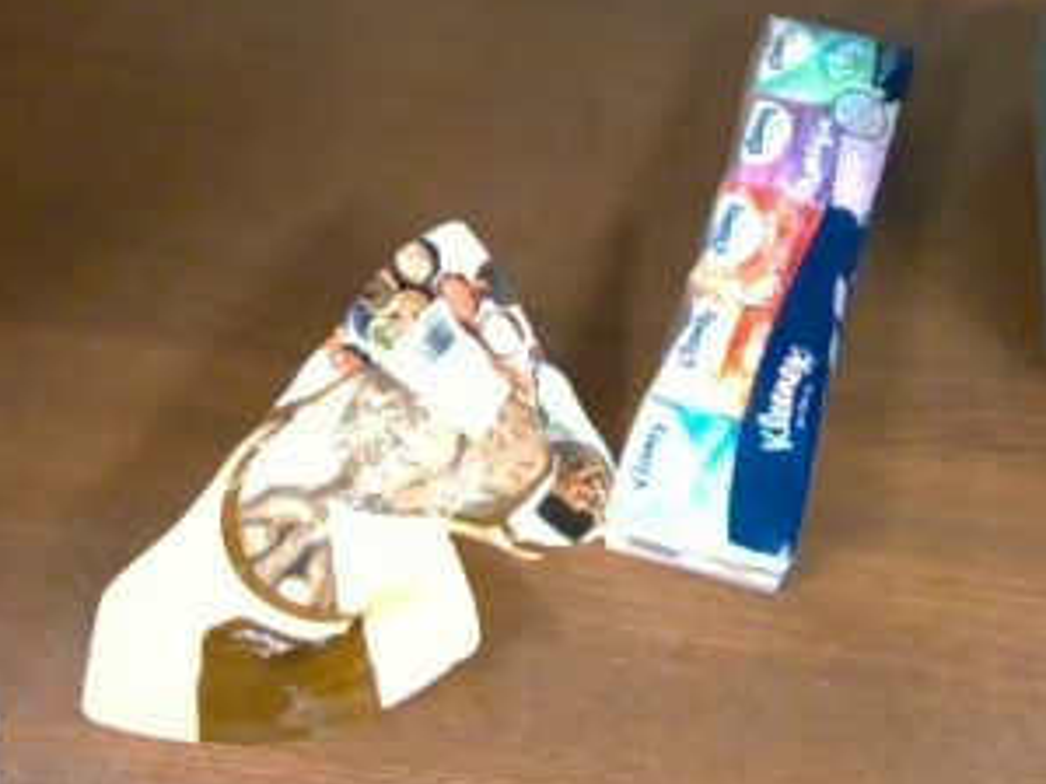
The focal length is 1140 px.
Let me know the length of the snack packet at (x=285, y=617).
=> 19 centimeters
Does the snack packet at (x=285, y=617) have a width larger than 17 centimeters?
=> no
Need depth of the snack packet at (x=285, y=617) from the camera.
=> 42 centimeters
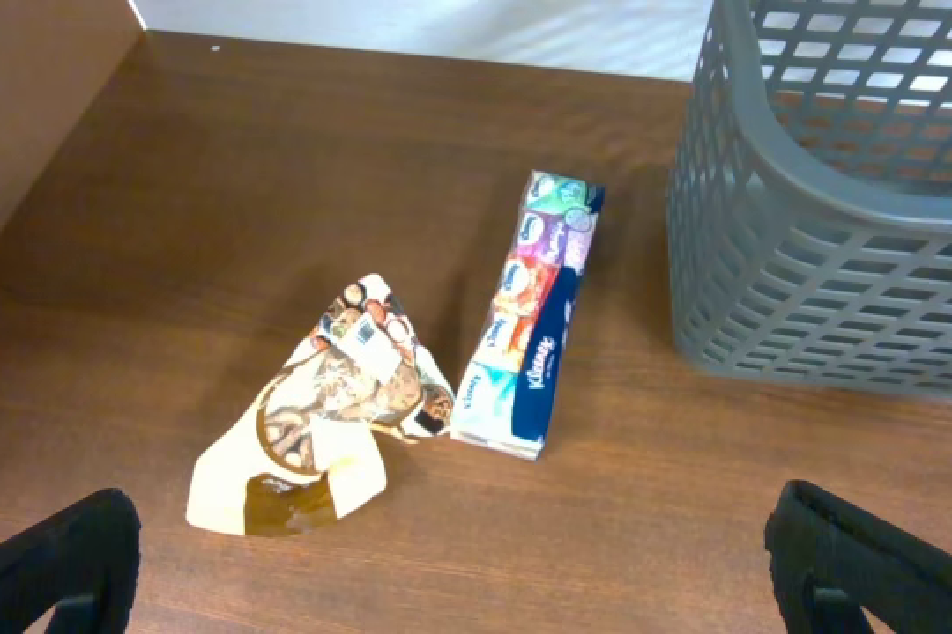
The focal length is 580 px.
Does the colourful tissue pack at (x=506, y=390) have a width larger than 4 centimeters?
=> yes
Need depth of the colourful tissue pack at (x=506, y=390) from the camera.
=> 44 centimeters
